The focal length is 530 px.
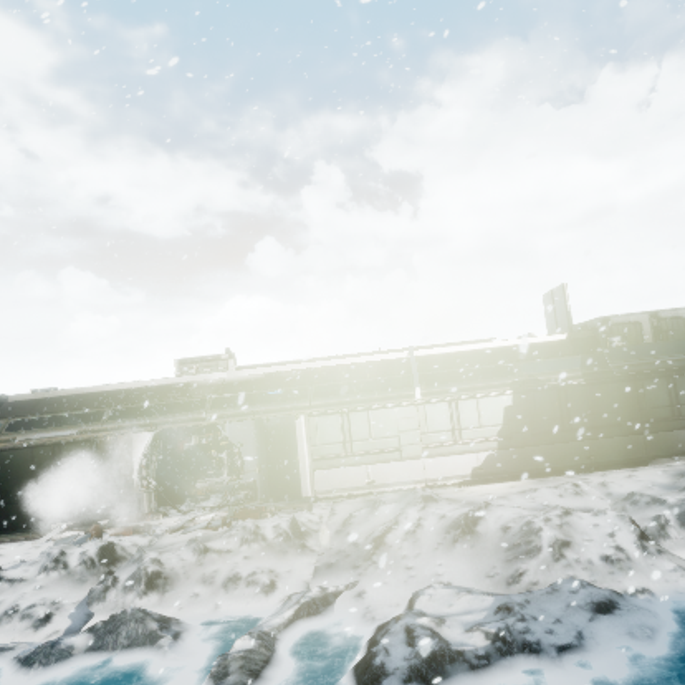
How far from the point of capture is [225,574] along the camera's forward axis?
13226 millimetres

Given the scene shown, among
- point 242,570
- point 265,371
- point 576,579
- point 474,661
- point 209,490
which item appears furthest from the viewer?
point 209,490

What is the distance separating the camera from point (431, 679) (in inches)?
320

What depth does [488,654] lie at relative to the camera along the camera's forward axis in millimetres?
8523

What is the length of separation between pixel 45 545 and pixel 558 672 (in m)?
15.1

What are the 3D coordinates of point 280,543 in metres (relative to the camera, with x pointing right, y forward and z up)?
(-1.53, 14.24, -5.27)

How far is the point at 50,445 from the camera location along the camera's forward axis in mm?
18698

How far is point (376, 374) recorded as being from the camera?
778 inches

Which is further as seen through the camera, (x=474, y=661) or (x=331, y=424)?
(x=331, y=424)

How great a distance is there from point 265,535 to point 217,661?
4.73 m

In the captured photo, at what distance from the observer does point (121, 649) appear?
36.2 ft

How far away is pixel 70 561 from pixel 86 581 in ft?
2.61

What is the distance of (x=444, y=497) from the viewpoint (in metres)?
16.1

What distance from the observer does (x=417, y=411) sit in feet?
56.9

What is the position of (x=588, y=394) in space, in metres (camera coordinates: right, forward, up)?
(8.13, 16.73, -1.76)

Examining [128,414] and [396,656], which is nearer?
[396,656]

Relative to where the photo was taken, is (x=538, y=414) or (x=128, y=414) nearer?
(x=538, y=414)

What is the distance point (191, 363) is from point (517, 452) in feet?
48.0

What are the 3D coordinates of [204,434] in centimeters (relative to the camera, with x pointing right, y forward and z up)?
(-658, 2686, -452)

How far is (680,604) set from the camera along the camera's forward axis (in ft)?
31.3

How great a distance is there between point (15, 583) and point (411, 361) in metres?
13.0

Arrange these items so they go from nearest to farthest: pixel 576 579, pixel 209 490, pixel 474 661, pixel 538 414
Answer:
1. pixel 474 661
2. pixel 576 579
3. pixel 538 414
4. pixel 209 490

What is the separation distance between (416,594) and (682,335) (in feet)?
46.6
